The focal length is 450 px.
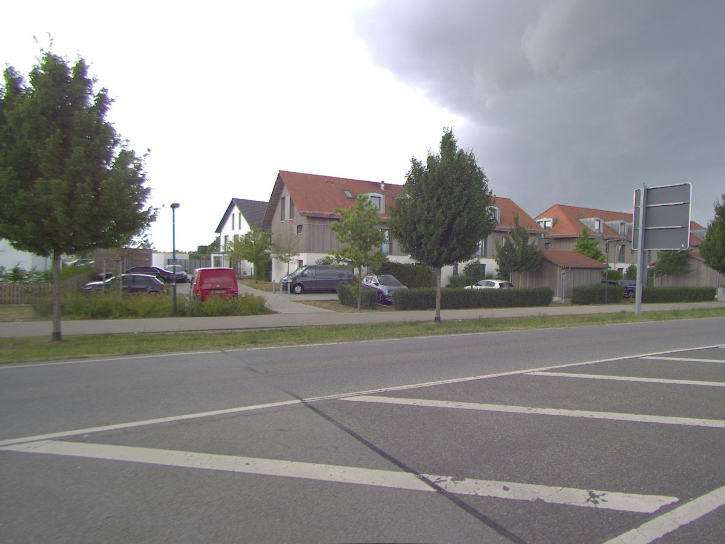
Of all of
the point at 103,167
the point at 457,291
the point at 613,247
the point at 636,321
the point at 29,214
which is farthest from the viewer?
the point at 613,247

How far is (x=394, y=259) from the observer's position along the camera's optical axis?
123 ft

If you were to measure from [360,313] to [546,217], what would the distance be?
4502 cm

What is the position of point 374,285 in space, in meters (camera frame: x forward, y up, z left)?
(24.68, -0.73, -0.72)

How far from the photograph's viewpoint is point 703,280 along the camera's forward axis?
3967 cm

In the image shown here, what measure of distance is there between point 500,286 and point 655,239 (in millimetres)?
8250

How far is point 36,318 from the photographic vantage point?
1486cm

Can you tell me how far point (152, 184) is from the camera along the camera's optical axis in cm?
1193

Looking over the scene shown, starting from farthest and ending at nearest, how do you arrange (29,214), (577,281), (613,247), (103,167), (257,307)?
(613,247) > (577,281) > (257,307) > (103,167) > (29,214)

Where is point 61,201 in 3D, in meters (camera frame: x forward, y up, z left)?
(10.62, 1.55, 6.86)

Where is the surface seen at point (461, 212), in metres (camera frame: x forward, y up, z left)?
(15.20, 1.97, -3.43)

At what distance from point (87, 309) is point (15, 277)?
6094 millimetres

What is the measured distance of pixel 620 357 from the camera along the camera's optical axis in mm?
7860

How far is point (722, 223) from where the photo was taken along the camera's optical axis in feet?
91.4

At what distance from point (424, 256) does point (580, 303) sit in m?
14.4

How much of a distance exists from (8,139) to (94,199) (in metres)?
2.12

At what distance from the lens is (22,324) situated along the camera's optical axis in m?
13.8

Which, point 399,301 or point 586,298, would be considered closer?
point 399,301

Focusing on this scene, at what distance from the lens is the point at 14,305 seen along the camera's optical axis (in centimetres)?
1767

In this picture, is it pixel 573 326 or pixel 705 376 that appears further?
pixel 573 326

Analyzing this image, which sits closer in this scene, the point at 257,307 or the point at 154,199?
the point at 154,199

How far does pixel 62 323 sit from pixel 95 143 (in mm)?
6427

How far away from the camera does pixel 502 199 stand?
51780 mm
